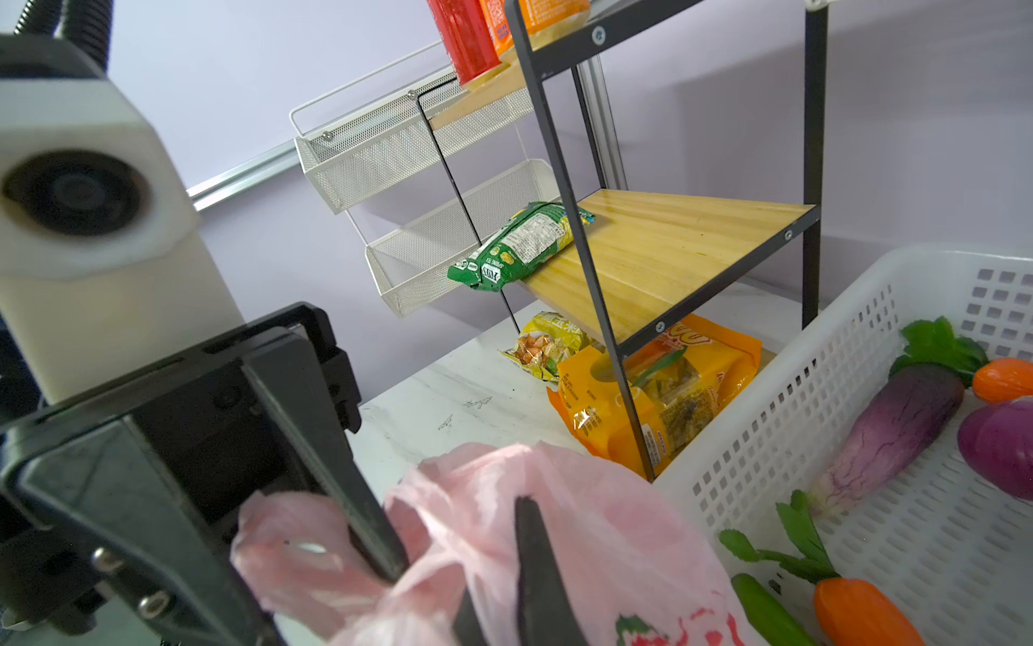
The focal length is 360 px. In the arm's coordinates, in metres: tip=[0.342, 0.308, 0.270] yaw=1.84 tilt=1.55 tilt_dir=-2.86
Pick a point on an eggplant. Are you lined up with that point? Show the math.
Eggplant: at (905, 418)
Going straight down, the gripper lands at: (505, 519)
Error right in the picture ≈ 0.239 m
Error up in the picture ≈ 0.138 m
Picture right, in the arm's axes = (cos(yaw), sin(yaw)) = (cos(1.84), sin(1.84)) = (-0.266, 0.964)
Picture up, in the arm's axes = (-sin(yaw), cos(yaw)) = (-0.964, -0.266)
Move = error right × picture right + error up × picture up = 0.239 × (-0.266, 0.964) + 0.138 × (-0.964, -0.266) = (-0.197, 0.194) m
New position = tip + move = (0.342, 0.308) + (-0.197, 0.194) = (0.145, 0.502) m
Length of the move = √((-0.197)² + 0.194²) = 0.276 m
Lined up (within 0.02 m)? 0.276 ≥ 0.02, so no
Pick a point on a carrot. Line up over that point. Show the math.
Carrot: at (858, 617)
Going straight down, the gripper lands at: (505, 519)
Error right in the picture ≈ 0.131 m
Error up in the picture ≈ 0.041 m, after correcting for the viewing angle (in raw pixels, the point is below the landing spot)
Picture right, in the arm's axes = (cos(yaw), sin(yaw)) = (cos(1.84), sin(1.84)) = (-0.266, 0.964)
Picture up, in the arm's axes = (-sin(yaw), cos(yaw)) = (-0.964, -0.266)
Move = error right × picture right + error up × picture up = 0.131 × (-0.266, 0.964) + 0.041 × (-0.964, -0.266) = (-0.074, 0.115) m
New position = tip + move = (0.342, 0.308) + (-0.074, 0.115) = (0.268, 0.423) m
Length of the move = √((-0.074)² + 0.115²) = 0.137 m
Lined up before the move (within 0.02 m)? 0.137 ≥ 0.02, so no
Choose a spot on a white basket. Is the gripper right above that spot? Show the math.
White basket: at (938, 539)
Going straight down, the gripper lands at: (505, 519)
Error right in the picture ≈ 0.212 m
Error up in the picture ≈ 0.081 m, after correcting for the viewing angle (in raw pixels, the point is below the landing spot)
Picture right, in the arm's axes = (cos(yaw), sin(yaw)) = (cos(1.84), sin(1.84)) = (-0.266, 0.964)
Picture up, in the arm's axes = (-sin(yaw), cos(yaw)) = (-0.964, -0.266)
Move = error right × picture right + error up × picture up = 0.212 × (-0.266, 0.964) + 0.081 × (-0.964, -0.266) = (-0.134, 0.183) m
New position = tip + move = (0.342, 0.308) + (-0.134, 0.183) = (0.208, 0.491) m
Length of the move = √((-0.134)² + 0.183²) = 0.227 m
Lined up (within 0.02 m)? 0.227 ≥ 0.02, so no
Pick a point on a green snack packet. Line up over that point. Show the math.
Green snack packet: at (536, 234)
Going straight down, the gripper lands at: (505, 519)
Error right in the picture ≈ 0.020 m
Error up in the picture ≈ 0.331 m
Picture right, in the arm's axes = (cos(yaw), sin(yaw)) = (cos(1.84), sin(1.84)) = (-0.266, 0.964)
Picture up, in the arm's axes = (-sin(yaw), cos(yaw)) = (-0.964, -0.266)
Move = error right × picture right + error up × picture up = 0.020 × (-0.266, 0.964) + 0.331 × (-0.964, -0.266) = (-0.324, -0.069) m
New position = tip + move = (0.342, 0.308) + (-0.324, -0.069) = (0.018, 0.239) m
Length of the move = √((-0.324)² + (-0.069)²) = 0.331 m
Lined up before the move (within 0.02 m)? 0.331 ≥ 0.02, so no
